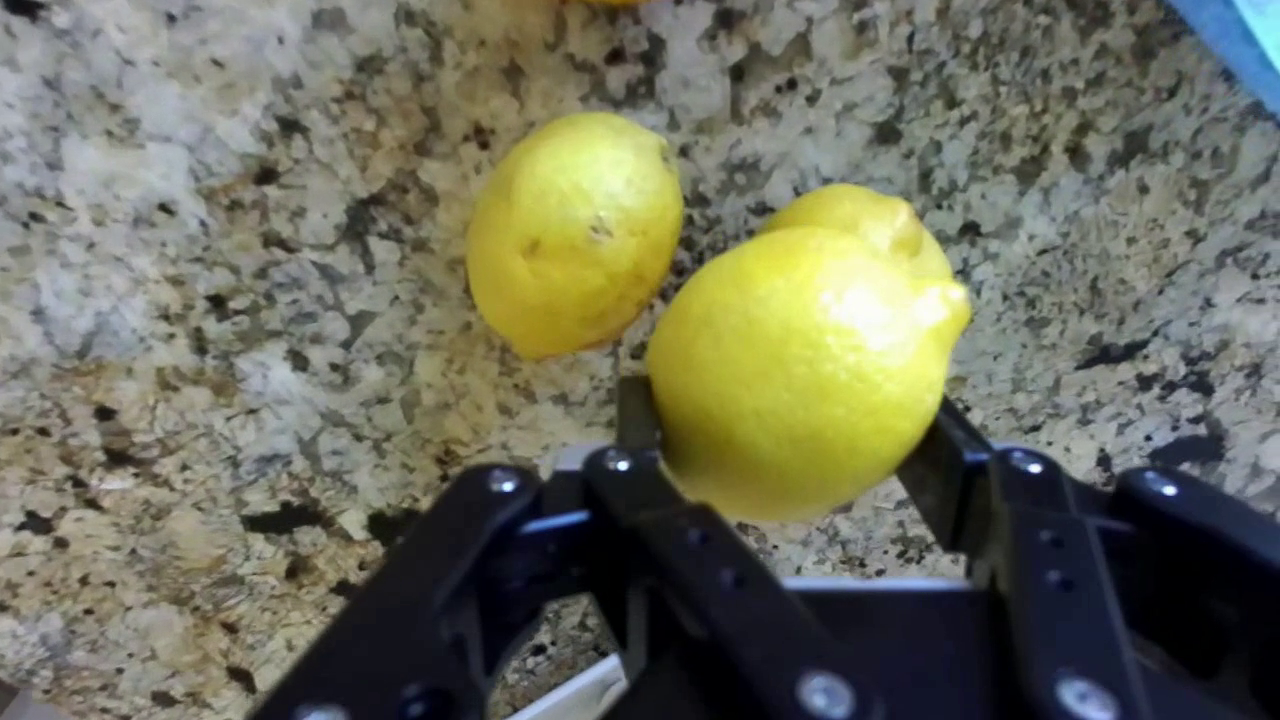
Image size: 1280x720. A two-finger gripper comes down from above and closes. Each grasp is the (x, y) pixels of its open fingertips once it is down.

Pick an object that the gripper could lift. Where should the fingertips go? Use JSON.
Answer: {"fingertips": [[429, 224], [714, 228]]}

